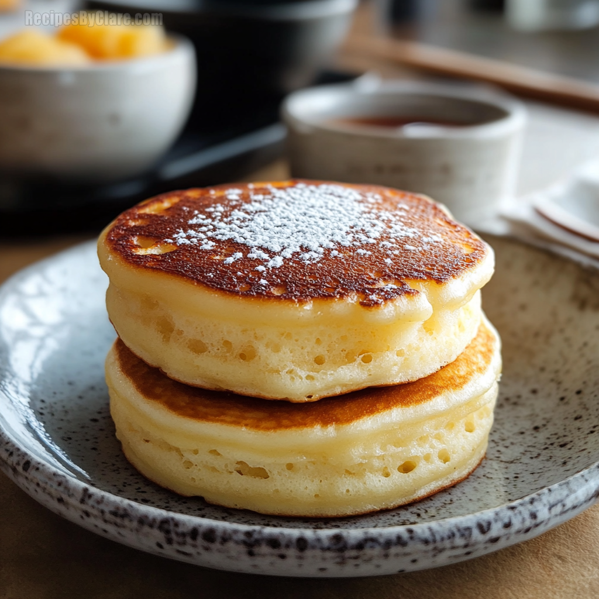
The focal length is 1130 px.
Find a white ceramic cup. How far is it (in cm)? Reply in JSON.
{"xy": [412, 148], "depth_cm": 43.4}
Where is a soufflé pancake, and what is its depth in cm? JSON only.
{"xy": [309, 438], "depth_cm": 26.9}
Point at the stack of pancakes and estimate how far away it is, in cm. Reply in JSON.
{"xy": [299, 346], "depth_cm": 26.9}
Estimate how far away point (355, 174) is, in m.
0.443
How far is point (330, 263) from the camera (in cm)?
28.0
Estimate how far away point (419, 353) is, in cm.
27.8
